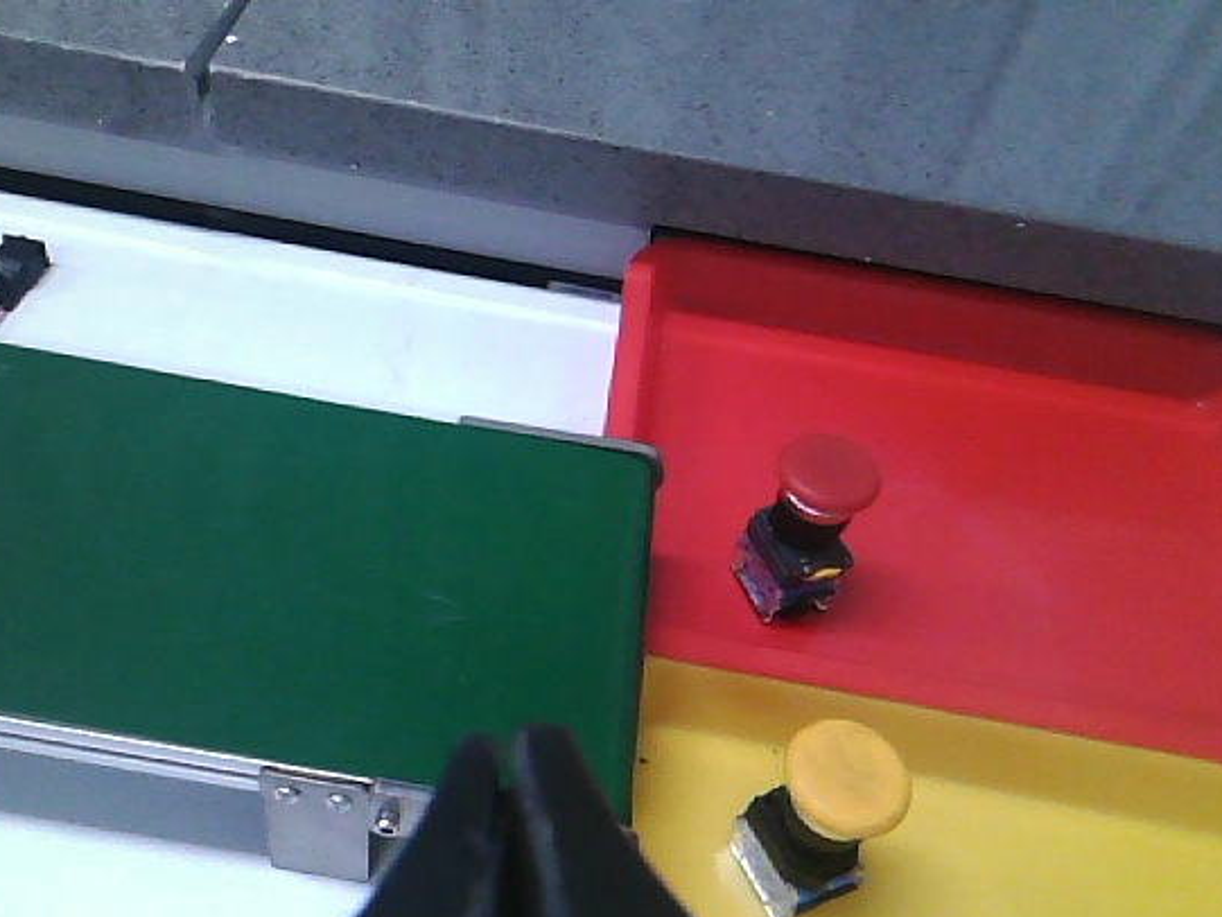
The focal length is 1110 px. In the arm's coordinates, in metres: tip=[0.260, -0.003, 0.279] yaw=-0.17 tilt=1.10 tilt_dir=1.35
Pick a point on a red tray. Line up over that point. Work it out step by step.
Red tray: at (1040, 581)
Spot straight below the gripper: below the image
Offset right in the image ~ 0.251 m
Offset up in the image ~ 0.252 m
Image right, in the arm's axes = (cos(yaw), sin(yaw)) = (cos(-0.17), sin(-0.17)) = (0.986, -0.169)
Image up, in the arm's axes = (-sin(yaw), cos(yaw)) = (0.169, 0.986)
Move = offset right * image right + offset up * image up = 0.251 * (0.986, -0.169) + 0.252 * (0.169, 0.986) = (0.290, 0.206) m
New position = tip + move = (0.260, -0.003) + (0.290, 0.206) = (0.550, 0.203) m
Length of the move = sqrt(0.290**2 + 0.206**2) = 0.356 m
Lined up to begin with (within 0.02 m)? 0.356 >= 0.02, so no
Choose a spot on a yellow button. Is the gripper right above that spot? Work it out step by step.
Yellow button: at (850, 780)
Spot straight below the gripper: below the image
Offset right in the image ~ 0.116 m
Offset up in the image ~ 0.112 m
Image right, in the arm's axes = (cos(yaw), sin(yaw)) = (cos(-0.17), sin(-0.17)) = (0.986, -0.169)
Image up, in the arm's axes = (-sin(yaw), cos(yaw)) = (0.169, 0.986)
Move = offset right * image right + offset up * image up = 0.116 * (0.986, -0.169) + 0.112 * (0.169, 0.986) = (0.133, 0.091) m
New position = tip + move = (0.260, -0.003) + (0.133, 0.091) = (0.393, 0.088) m
Length of the move = sqrt(0.133**2 + 0.091**2) = 0.161 m
Lined up (within 0.02 m)? 0.161 >= 0.02, so no
